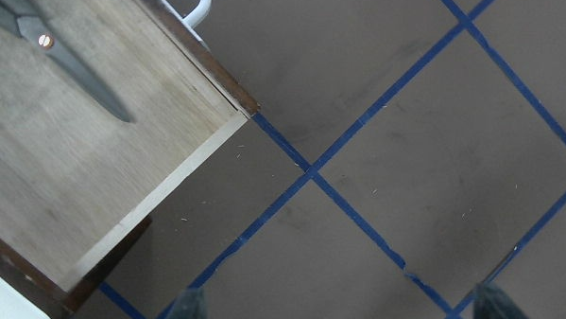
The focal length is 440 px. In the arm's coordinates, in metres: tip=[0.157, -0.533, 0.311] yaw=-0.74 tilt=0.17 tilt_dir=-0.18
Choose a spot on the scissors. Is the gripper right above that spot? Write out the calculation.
Scissors: at (20, 18)
Spot straight below the gripper: (276, 188)
Gap right in the picture ~ -0.190 m
Gap up in the picture ~ 0.146 m
Picture right, in the arm's axes = (cos(yaw), sin(yaw)) = (cos(-0.74), sin(-0.74)) = (0.738, -0.674)
Picture up, in the arm's axes = (-sin(yaw), cos(yaw)) = (0.674, 0.738)
Move = gap right * picture right + gap up * picture up = -0.190 * (0.738, -0.674) + 0.146 * (0.674, 0.738) = (-0.042, 0.236) m
New position = tip + move = (0.157, -0.533) + (-0.042, 0.236) = (0.115, -0.297) m
Length of the move = sqrt((-0.042)**2 + 0.236**2) = 0.240 m
Lined up (within 0.02 m)? 0.240 >= 0.02, so no
